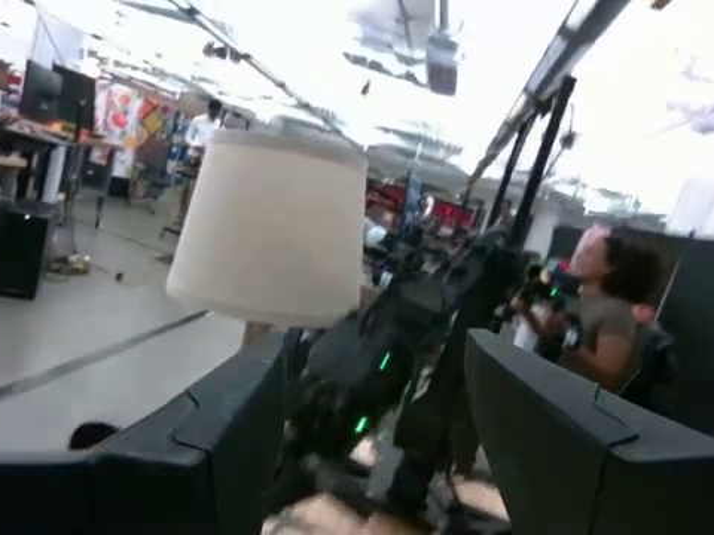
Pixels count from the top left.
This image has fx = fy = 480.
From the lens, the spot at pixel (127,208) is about five hundred fifty-three centimetres away.
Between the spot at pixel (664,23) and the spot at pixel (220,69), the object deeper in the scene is the spot at pixel (220,69).
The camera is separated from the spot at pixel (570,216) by four hundred eighty-three centimetres.
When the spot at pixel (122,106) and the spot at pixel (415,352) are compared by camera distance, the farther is the spot at pixel (122,106).
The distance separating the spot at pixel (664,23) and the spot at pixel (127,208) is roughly five hundred thirty-four centimetres.
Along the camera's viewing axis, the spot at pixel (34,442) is one hundred eighty-five centimetres out.
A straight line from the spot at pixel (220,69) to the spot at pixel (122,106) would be one hundred eighteen centimetres long.
